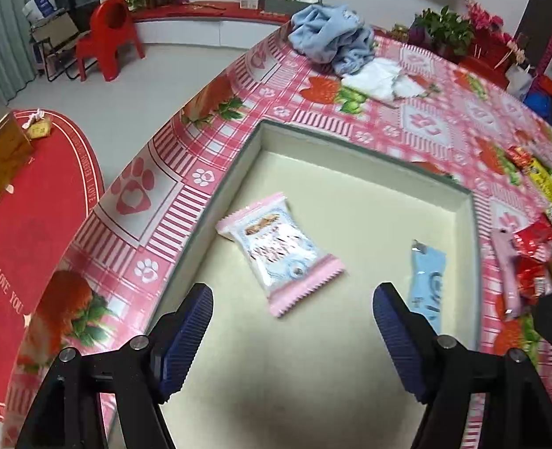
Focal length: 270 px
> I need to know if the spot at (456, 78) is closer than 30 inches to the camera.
Yes
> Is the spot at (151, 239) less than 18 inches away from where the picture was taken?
Yes
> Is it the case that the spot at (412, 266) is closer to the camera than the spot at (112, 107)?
Yes
